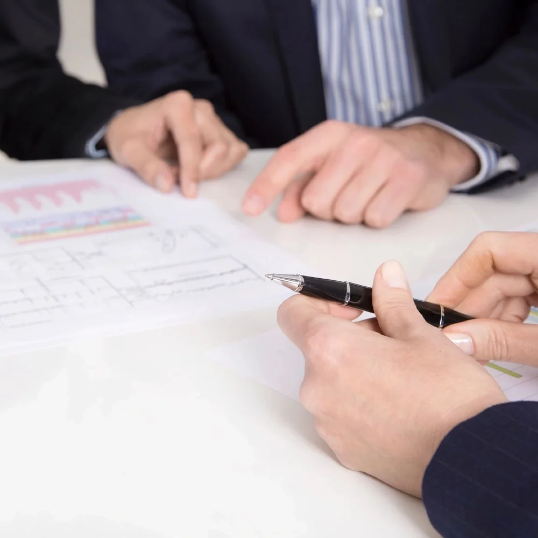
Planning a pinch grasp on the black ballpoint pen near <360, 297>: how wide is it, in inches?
0.5 in
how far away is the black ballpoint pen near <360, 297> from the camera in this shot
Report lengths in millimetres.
635 mm
